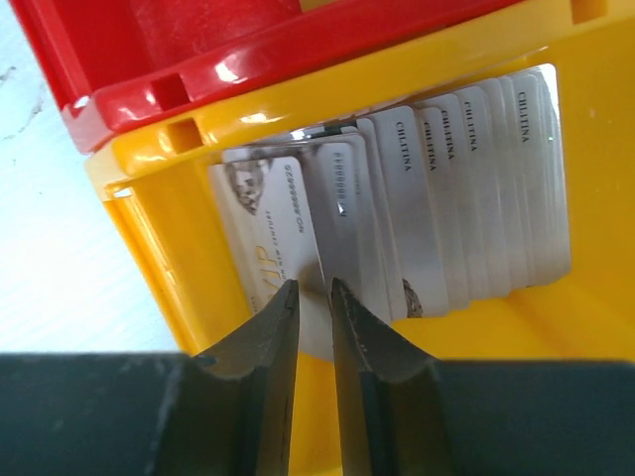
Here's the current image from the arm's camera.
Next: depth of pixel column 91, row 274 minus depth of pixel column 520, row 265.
By about 0.03 m.
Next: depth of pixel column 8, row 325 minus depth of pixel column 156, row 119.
By about 0.11 m.
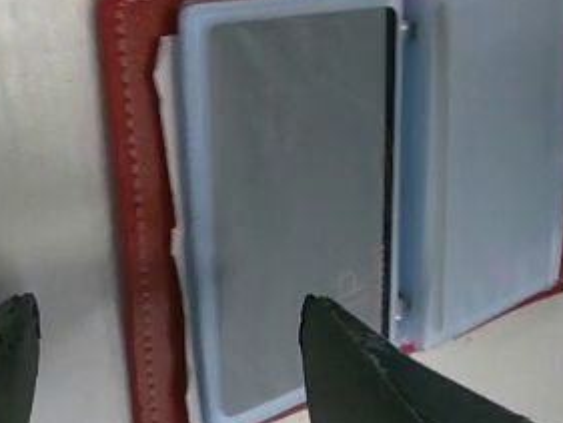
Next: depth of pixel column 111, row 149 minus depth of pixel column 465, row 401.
By about 0.05 m.
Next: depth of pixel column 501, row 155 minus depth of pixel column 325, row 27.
By about 0.06 m.
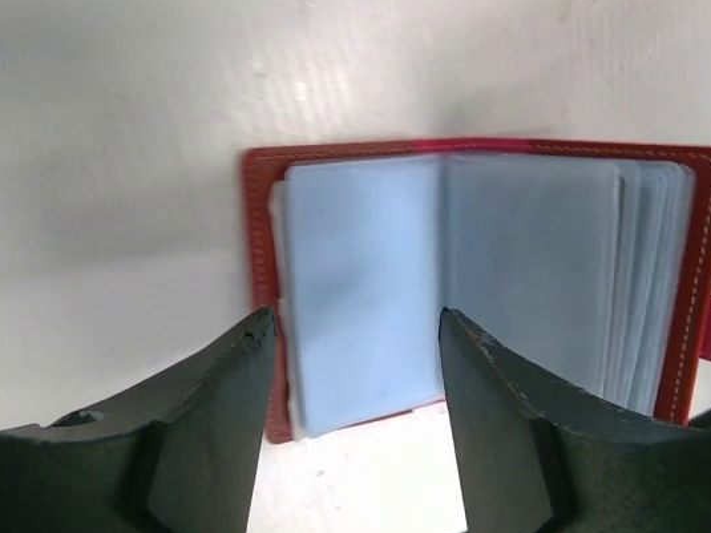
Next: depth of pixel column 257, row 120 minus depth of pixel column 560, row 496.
By about 0.10 m.
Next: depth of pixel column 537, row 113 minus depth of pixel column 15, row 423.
By about 0.03 m.
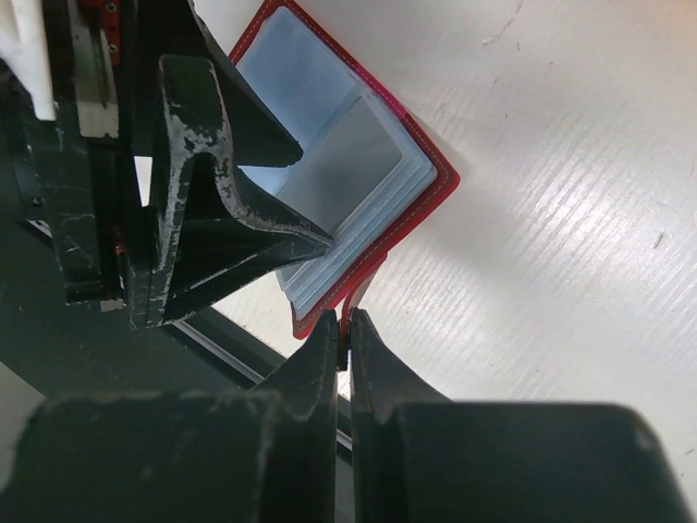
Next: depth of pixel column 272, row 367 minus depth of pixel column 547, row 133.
By about 0.08 m.
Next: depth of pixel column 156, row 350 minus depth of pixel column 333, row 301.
By about 0.11 m.
